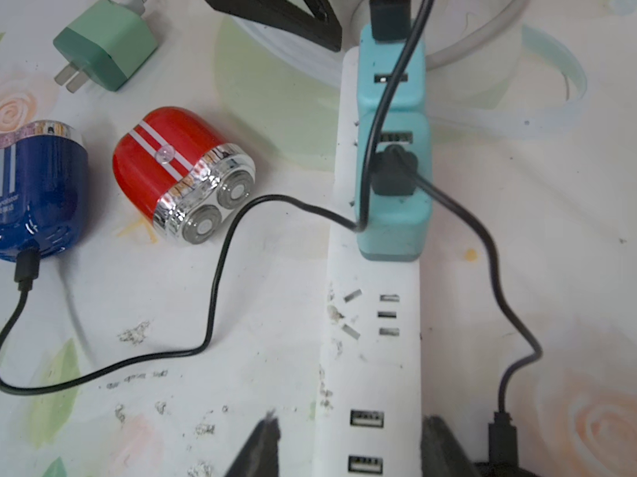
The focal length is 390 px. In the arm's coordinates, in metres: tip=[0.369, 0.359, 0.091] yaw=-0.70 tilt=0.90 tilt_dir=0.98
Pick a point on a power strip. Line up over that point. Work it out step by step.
Power strip: at (374, 359)
Spot straight below the gripper: (371, 423)
Offset right in the image ≈ 0.002 m
Offset up in the image ≈ 0.021 m
Image right, in the arm's axes = (cos(yaw), sin(yaw)) = (cos(-0.70), sin(-0.70)) = (0.765, -0.644)
Image up, in the arm's axes = (-sin(yaw), cos(yaw)) = (0.644, 0.765)
Move = offset right × image right + offset up × image up = 0.002 × (0.765, -0.644) + 0.021 × (0.644, 0.765) = (0.015, 0.015) m
Target = tip + move = (0.369, 0.359) + (0.015, 0.015) = (0.384, 0.374) m
Distance to move = √(0.015² + 0.015²) = 0.021 m
Lined up before moving (within 0.02 m)? 0.021 ≥ 0.02, so no
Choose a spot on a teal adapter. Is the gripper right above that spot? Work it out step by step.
Teal adapter: at (412, 93)
Spot straight below the gripper: (371, 423)
Offset right in the image ≈ 0.021 m
Offset up in the image ≈ 0.101 m
Image right, in the arm's axes = (cos(yaw), sin(yaw)) = (cos(-0.70), sin(-0.70)) = (0.765, -0.644)
Image up, in the arm's axes = (-sin(yaw), cos(yaw)) = (0.644, 0.765)
Move = offset right × image right + offset up × image up = 0.021 × (0.765, -0.644) + 0.101 × (0.644, 0.765) = (0.081, 0.064) m
Target = tip + move = (0.369, 0.359) + (0.081, 0.064) = (0.450, 0.423) m
Distance to move = √(0.081² + 0.064²) = 0.103 m
Lined up (within 0.02 m)? 0.103 ≥ 0.02, so no
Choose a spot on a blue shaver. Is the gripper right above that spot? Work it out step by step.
Blue shaver: at (29, 192)
Spot straight below the gripper: (371, 423)
Offset right in the image ≈ -0.172 m
Offset up in the image ≈ 0.097 m
Image right, in the arm's axes = (cos(yaw), sin(yaw)) = (cos(-0.70), sin(-0.70)) = (0.765, -0.644)
Image up, in the arm's axes = (-sin(yaw), cos(yaw)) = (0.644, 0.765)
Move = offset right × image right + offset up × image up = -0.172 × (0.765, -0.644) + 0.097 × (0.644, 0.765) = (-0.069, 0.185) m
Target = tip + move = (0.369, 0.359) + (-0.069, 0.185) = (0.300, 0.544) m
Distance to move = √((-0.069)² + 0.185²) = 0.197 m
Lined up (within 0.02 m)? 0.197 ≥ 0.02, so no
